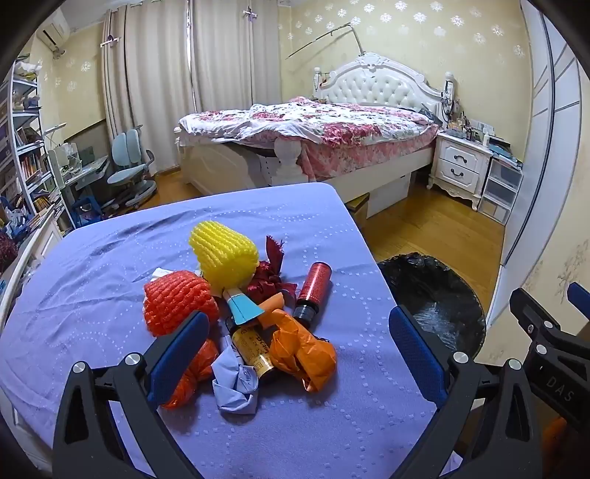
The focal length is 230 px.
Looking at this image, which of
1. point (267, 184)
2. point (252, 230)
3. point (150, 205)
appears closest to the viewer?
point (252, 230)

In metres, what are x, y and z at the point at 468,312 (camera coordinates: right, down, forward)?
(0.337, 0.127, 0.337)

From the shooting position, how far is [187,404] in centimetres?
14.1

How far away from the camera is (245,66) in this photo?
7.461ft

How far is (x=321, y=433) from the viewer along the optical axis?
124mm

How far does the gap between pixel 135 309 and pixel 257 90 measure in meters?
3.326

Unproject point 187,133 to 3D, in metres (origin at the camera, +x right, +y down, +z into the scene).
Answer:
(-0.854, -0.897, 1.466)

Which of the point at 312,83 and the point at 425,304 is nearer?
the point at 425,304

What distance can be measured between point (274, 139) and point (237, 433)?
0.758m

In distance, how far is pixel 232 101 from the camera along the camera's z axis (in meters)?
2.485

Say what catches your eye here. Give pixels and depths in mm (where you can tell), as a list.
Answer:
- desk (110, 280): 258 mm
- red foam net (177, 306)
- orange mesh bag (192, 372)

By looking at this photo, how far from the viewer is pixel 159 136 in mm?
2131

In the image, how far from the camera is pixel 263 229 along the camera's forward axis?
0.332 metres

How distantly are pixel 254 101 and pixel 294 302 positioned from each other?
3287 mm

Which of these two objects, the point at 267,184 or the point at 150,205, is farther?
the point at 150,205

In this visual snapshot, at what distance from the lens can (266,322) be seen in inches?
6.93

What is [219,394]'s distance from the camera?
0.138 meters

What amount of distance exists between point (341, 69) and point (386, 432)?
123.87 inches
